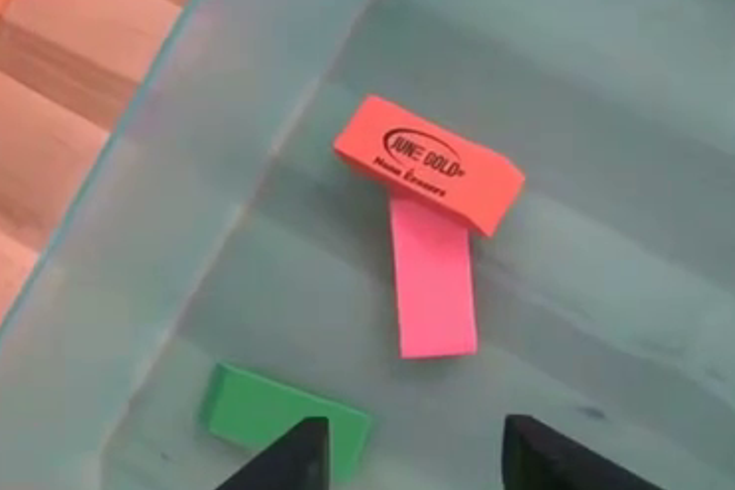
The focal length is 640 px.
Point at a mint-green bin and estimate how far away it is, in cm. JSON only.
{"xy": [732, 262], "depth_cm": 18.0}
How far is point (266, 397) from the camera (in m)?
0.184
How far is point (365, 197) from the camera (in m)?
0.190
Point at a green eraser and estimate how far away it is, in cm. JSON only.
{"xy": [256, 407], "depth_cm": 18.4}
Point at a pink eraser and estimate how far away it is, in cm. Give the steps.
Position in the image: (432, 235)
Edge pixels: (428, 204), (439, 355)
Size in pixels = √((439 - 428)² + (355 - 204)²) = 151 px
True size ≈ 4.2 cm
Depth = focal length · true size / size in pixels = 640 · 4.2 / 151 = 17.8 cm
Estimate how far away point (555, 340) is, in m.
0.185
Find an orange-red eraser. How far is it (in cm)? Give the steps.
Position in the image: (436, 165)
Edge pixels: (352, 121), (510, 204)
Size in pixels = √((510 - 352)² + (204 - 121)²) = 178 px
True size ≈ 5.0 cm
Depth = focal length · true size / size in pixels = 640 · 5.0 / 178 = 18.0 cm
